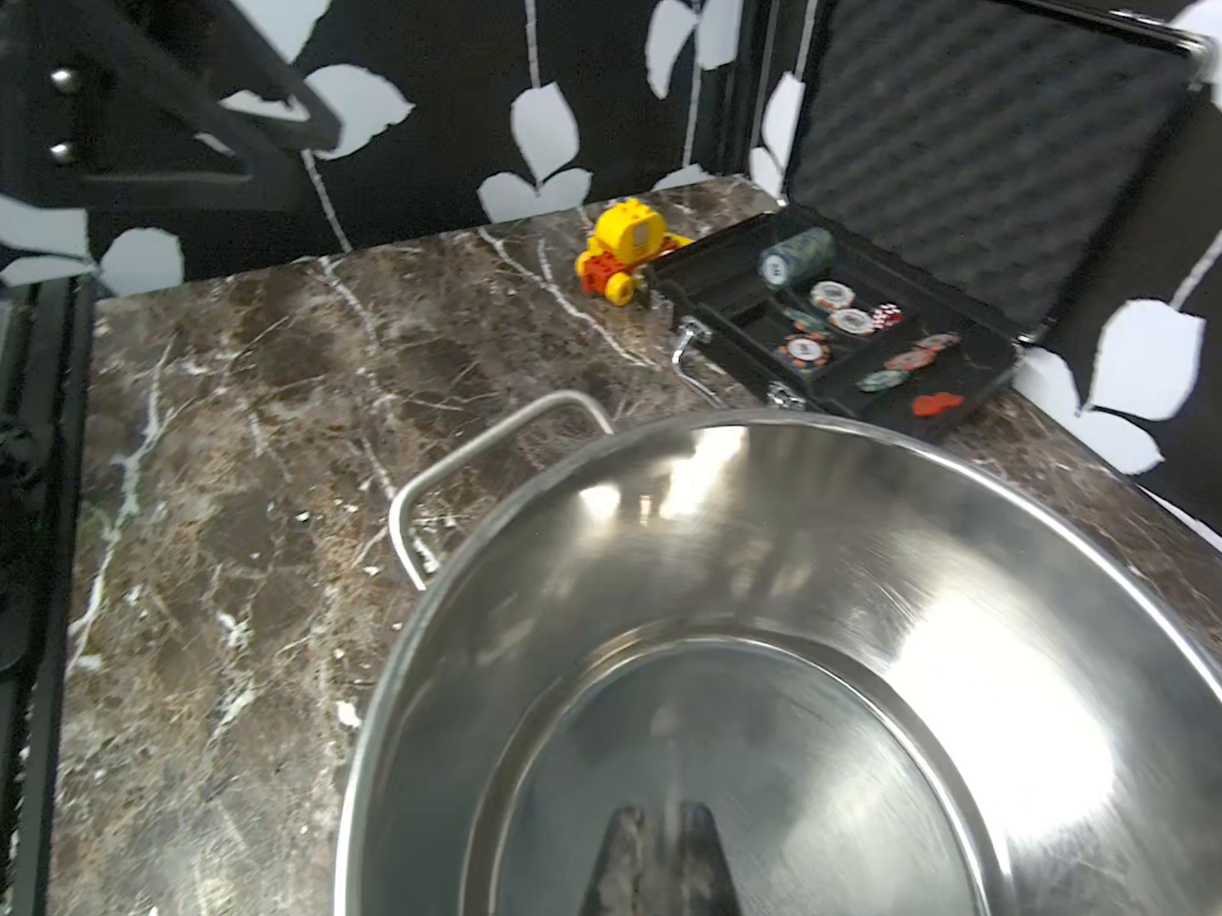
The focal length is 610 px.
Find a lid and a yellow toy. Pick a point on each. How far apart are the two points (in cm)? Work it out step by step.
Lid: at (988, 108), depth ≈ 48.1 cm
Yellow toy: at (628, 239), depth ≈ 56.5 cm
Gap in the image plane ≈ 29.7 cm
Depth gap = 56.5 - 48.1 = 8.4 cm
Straight-line distance = √(gap in the image plane² + depth gap²) = √(29.7² + 8.4²) = 30.9 cm
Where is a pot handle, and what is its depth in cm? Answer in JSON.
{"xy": [459, 457], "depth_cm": 45.0}
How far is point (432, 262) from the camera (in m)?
0.620
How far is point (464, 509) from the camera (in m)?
0.426
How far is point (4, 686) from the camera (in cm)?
33.3
